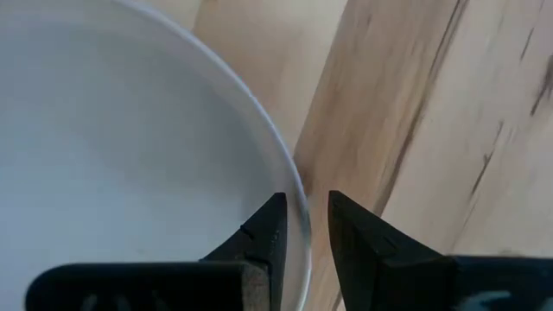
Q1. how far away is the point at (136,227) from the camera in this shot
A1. approximately 12.8 centimetres

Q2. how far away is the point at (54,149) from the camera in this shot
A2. approximately 11.9 centimetres

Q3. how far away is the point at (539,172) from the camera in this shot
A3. approximately 11.5 centimetres

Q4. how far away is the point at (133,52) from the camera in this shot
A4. approximately 10.7 centimetres

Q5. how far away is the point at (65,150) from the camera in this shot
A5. approximately 11.9 centimetres

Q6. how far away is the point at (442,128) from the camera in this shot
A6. approximately 11.1 centimetres

